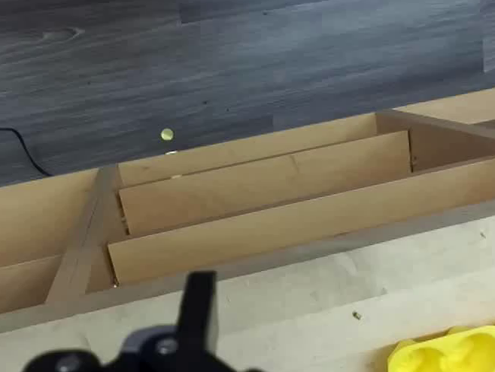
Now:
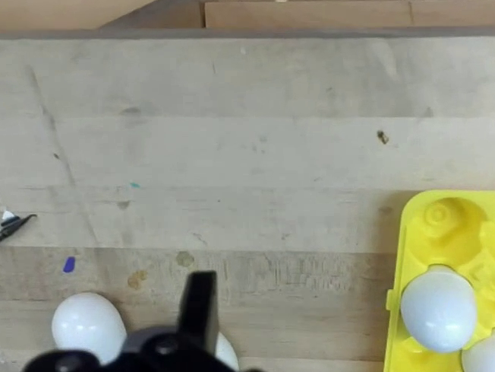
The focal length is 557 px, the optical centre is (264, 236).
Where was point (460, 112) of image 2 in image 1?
[404, 286]
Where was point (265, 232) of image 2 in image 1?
out of view
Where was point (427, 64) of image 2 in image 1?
[375, 261]
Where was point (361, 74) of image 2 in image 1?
[333, 279]
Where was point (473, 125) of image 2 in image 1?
[414, 292]
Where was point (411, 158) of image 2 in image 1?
[379, 324]
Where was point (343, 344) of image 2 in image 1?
out of view
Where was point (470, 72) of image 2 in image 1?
[404, 260]
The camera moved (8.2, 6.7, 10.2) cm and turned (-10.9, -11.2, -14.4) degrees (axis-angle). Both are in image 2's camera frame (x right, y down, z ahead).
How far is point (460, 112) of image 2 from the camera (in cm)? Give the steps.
In image 1: (404, 286)
Lens distortion: small
Corrected for the turn = (404, 286) rotated by (10.9, 11.2, 14.4) degrees = (521, 230)
Disparity in y = 230 − 112 = 118 px
Pixels from centre = 230 − 236 = -6 px
Depth = (focal length × move down − pixels from centre × move ahead) ÷ disparity = (557 × 6.7 − (-6) × 10.2) ÷ 118 = (3731.9 − (-61.2)) ÷ 118 = 3793.1 ÷ 118 = 32.1 cm
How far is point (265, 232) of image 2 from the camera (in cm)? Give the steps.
In image 1: out of view, so can't triangulate
Depth by eye ≈ 36.8 cm
